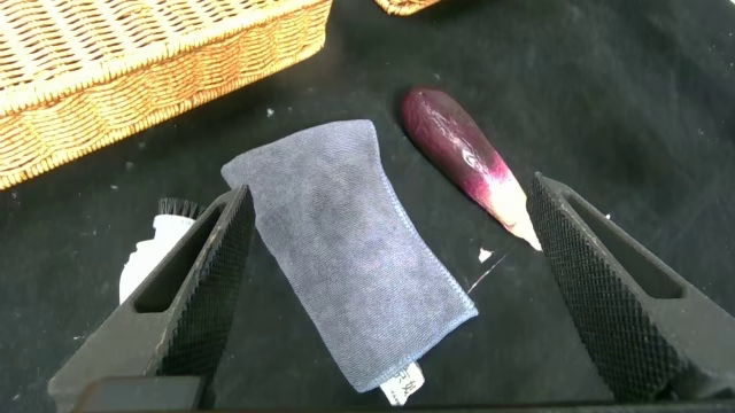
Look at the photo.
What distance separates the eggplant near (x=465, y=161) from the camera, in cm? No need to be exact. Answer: 29
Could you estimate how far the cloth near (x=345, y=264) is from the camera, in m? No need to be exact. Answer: 0.24
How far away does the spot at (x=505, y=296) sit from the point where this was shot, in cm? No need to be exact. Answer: 29
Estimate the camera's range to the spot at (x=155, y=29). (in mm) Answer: 270
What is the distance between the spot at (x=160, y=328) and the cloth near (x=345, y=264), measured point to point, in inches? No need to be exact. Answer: 7
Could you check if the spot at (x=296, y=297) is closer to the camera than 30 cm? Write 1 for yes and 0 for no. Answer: 1
